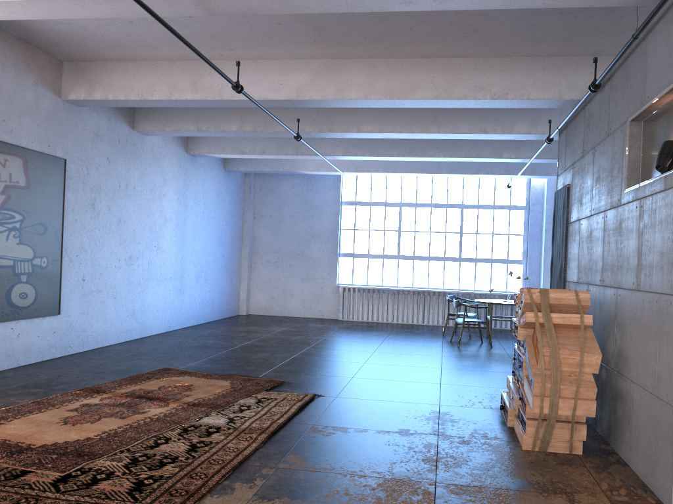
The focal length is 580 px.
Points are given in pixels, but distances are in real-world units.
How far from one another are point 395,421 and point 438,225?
9.54 metres

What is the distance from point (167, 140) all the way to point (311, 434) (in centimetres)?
758

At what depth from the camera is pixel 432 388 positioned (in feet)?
22.7

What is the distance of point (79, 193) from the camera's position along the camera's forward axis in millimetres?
8218

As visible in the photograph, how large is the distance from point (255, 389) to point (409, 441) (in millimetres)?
2131

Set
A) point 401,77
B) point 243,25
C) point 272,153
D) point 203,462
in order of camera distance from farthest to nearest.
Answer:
point 272,153 > point 401,77 > point 243,25 > point 203,462

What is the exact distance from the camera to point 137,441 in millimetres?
4410

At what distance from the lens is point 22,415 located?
501cm

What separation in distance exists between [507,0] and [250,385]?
15.2 feet

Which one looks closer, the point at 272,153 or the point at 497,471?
the point at 497,471

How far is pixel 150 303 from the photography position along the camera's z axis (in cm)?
1035

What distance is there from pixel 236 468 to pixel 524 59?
5548mm

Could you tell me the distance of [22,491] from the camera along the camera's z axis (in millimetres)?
3446

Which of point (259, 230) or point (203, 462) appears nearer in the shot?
point (203, 462)

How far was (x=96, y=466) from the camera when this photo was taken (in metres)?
3.89

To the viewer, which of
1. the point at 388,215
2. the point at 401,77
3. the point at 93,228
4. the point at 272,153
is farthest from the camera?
the point at 388,215

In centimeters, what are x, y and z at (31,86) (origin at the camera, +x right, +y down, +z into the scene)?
(-408, -220, 721)

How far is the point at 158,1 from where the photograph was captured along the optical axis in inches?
182

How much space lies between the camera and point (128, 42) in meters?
6.93

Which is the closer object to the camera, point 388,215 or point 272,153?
point 272,153

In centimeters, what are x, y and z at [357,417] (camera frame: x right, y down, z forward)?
(-3, 144, 548)

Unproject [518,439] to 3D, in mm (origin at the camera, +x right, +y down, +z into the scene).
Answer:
(1333, 1478, 4918)

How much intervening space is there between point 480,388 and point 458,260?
759 centimetres
